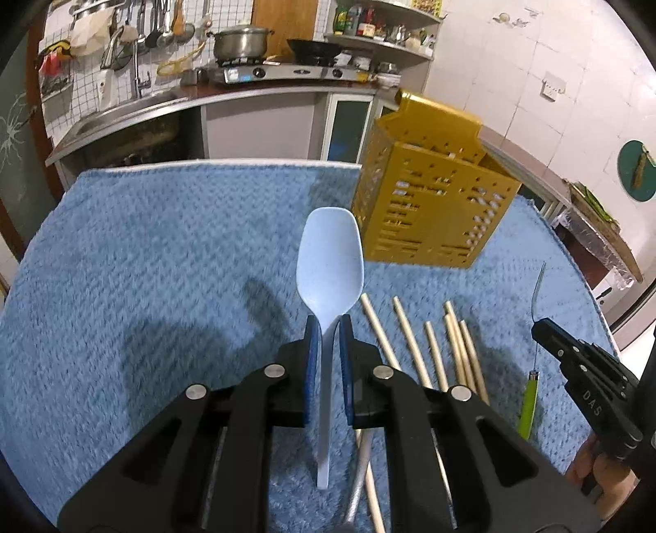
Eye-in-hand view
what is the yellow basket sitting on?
a blue towel
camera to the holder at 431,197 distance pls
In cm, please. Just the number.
20.8
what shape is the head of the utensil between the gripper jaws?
It's a rounded oval that narrows into the handle.
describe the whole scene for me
A wrist or hand-held camera looks over a table covered in a blue towel in a kitchen. A black gripper is at a pale plastic spoon, with wooden chopsticks, a yellow plastic basket and a green-handled tool nearby. Behind are a sink, a stove with pots, hanging utensils and white tiled walls.
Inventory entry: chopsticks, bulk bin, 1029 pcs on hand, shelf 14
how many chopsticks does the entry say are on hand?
1029 pcs
